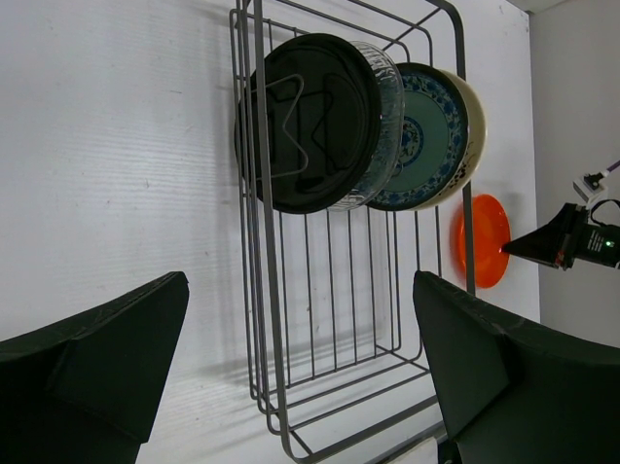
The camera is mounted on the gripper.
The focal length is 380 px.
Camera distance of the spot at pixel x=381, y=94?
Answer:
291 millimeters
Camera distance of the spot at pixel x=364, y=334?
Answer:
469 millimeters
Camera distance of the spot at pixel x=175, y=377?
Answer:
336 millimeters
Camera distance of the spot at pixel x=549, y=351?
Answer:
68 millimeters
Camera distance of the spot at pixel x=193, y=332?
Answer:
346 millimeters
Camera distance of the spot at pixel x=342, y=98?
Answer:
306 millimeters
